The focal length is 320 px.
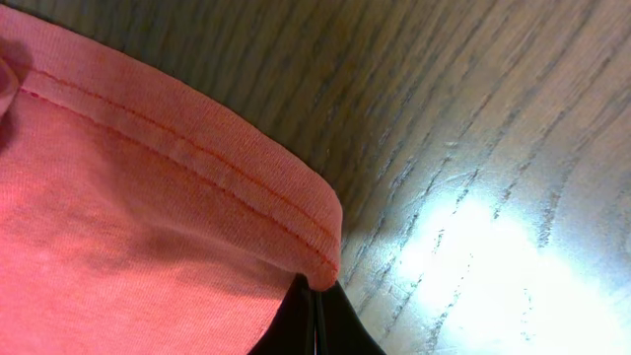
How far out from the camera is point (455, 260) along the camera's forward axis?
0.092 metres

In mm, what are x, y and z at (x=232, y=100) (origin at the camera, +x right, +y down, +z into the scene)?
(-21, -19, 82)

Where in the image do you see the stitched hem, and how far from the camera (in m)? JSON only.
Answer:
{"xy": [185, 134], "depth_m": 0.081}

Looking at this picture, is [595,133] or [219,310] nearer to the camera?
[595,133]

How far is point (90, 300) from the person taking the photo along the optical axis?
0.340 feet

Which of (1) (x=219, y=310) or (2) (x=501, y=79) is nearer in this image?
(2) (x=501, y=79)

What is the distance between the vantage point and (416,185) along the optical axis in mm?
86

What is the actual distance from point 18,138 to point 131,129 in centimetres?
3.5

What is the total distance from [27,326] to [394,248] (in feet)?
0.421

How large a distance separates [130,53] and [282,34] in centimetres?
3.9

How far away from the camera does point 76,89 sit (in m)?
0.082

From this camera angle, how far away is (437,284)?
3.74 inches

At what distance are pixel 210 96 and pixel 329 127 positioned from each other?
0.032m

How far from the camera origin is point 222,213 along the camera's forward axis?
84 millimetres

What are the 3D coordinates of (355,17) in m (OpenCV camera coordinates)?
(0.010, -0.037, 0.074)

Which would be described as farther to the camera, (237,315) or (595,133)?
(237,315)

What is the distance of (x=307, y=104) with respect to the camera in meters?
0.081

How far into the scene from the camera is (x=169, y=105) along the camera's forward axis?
0.264 ft
